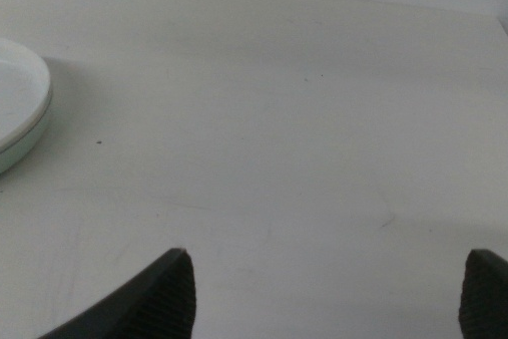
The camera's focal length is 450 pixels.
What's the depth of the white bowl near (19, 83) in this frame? About 15 inches.
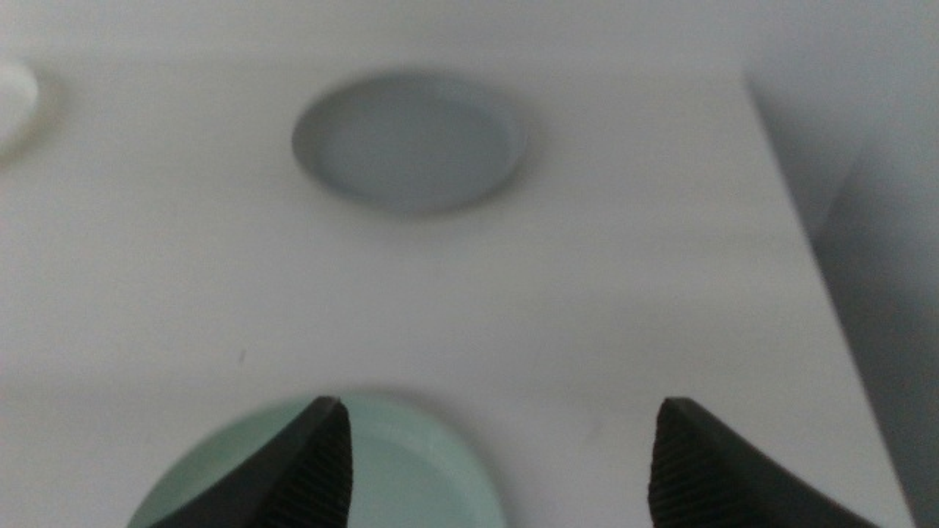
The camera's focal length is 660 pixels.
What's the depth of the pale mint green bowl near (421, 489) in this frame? About 14 inches.
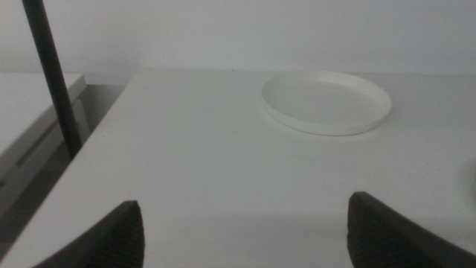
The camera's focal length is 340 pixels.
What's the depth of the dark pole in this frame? About 17 inches.
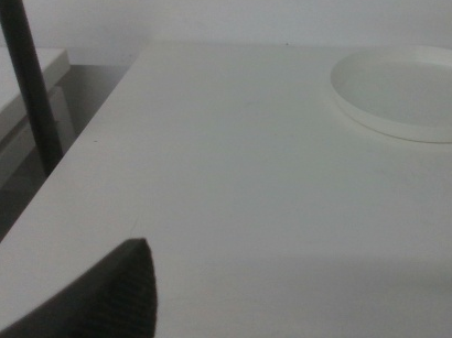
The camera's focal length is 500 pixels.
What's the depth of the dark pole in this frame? About 16 inches.
